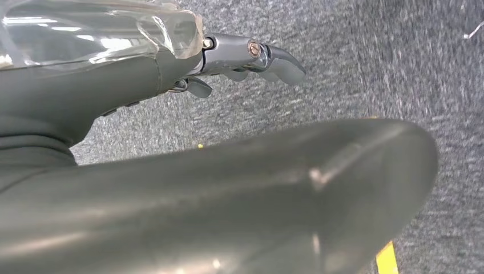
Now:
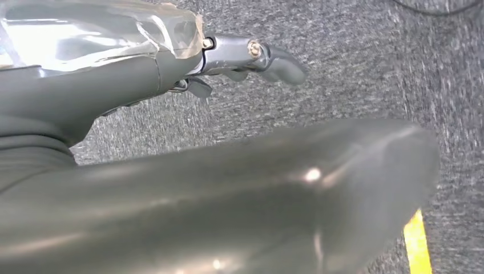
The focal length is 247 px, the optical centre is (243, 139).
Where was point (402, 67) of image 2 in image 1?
[356, 40]
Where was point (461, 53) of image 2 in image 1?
[410, 24]
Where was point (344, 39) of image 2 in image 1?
[302, 17]
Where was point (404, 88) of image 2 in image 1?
[359, 60]
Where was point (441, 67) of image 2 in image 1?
[392, 38]
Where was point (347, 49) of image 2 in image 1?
[306, 27]
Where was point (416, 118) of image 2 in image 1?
[372, 89]
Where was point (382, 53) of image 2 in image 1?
[338, 28]
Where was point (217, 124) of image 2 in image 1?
[194, 105]
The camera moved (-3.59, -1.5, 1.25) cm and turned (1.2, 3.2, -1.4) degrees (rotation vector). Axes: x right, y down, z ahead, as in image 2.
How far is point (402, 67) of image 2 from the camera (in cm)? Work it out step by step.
In image 1: (356, 40)
Lens distortion: small
Without the rotation = (356, 40) rotated by (-1.2, -3.2, 1.4) degrees = (341, 51)
Disparity in x = 341 - 402 = -61 px
Pixels from centre = 341 - 243 = 98 px
Depth = (focal length × move right - pixels from centre × move ahead) / disparity = (247 × (-3.59) - 98 × 1.25) / (-61) = (-886.73 - 122.5) / (-61) = -1009.23 / (-61) = 16.5 cm
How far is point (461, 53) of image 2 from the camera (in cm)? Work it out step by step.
In image 1: (410, 24)
Lens distortion: small
Without the rotation = (410, 24) rotated by (-1.2, -3.2, 1.4) degrees = (392, 38)
Disparity in x = 392 - 461 = -69 px
Pixels from centre = 392 - 243 = 149 px
Depth = (focal length × move right - pixels from centre × move ahead) / disparity = (247 × (-3.59) - 149 × 1.25) / (-69) = (-886.73 - 186.25) / (-69) = -1072.98 / (-69) = 15.6 cm
